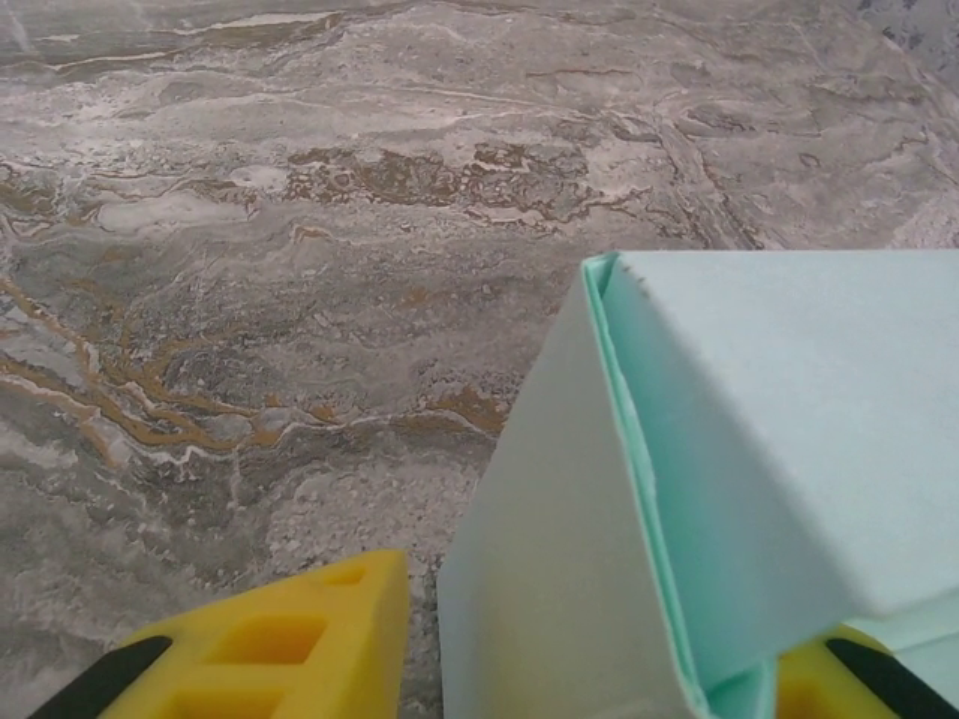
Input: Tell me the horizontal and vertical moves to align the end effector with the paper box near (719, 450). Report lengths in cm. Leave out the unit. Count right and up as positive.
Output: (+2.3, +3.7)
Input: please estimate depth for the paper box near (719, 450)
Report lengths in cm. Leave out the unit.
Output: 6.0
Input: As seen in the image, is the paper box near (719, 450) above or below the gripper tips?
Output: above
